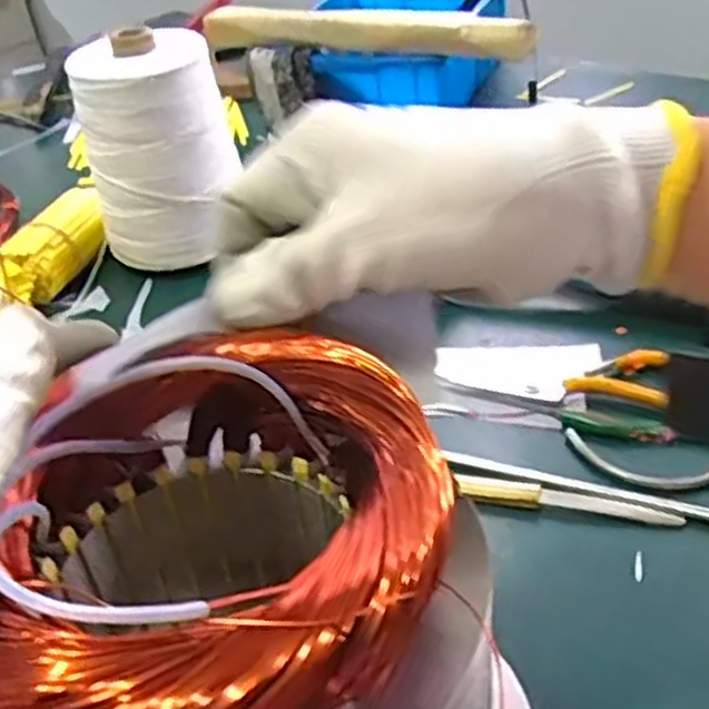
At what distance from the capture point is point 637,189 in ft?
0.792

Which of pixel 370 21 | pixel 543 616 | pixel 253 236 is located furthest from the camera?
pixel 370 21

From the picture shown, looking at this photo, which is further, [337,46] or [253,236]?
[337,46]

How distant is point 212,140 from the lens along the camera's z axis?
2.174 feet

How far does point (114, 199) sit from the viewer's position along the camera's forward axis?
0.661 metres

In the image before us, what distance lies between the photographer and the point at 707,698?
358mm

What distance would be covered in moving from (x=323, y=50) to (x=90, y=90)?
29.8 cm

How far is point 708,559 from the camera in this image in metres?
0.411

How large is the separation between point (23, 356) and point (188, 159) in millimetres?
464

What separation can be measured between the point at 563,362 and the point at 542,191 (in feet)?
0.939

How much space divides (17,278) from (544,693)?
467mm

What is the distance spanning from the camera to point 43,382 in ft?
0.748

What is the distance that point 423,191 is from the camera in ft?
0.788

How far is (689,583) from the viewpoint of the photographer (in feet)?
1.316

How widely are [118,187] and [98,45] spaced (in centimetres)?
10.1

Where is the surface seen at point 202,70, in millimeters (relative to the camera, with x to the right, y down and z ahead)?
(-110, -205, 630)

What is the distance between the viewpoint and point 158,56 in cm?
62.7

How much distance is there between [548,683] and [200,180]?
0.463 metres

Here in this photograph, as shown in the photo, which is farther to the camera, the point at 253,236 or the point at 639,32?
the point at 639,32

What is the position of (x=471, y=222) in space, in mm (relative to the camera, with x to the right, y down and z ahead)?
(33, -37, 240)

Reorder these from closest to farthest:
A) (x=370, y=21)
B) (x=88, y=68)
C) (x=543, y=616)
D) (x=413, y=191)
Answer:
(x=413, y=191) < (x=543, y=616) < (x=88, y=68) < (x=370, y=21)

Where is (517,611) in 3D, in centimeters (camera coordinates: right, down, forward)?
(7.4, 11.8, 39.1)

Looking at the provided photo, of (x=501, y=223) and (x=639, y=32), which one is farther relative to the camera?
(x=639, y=32)
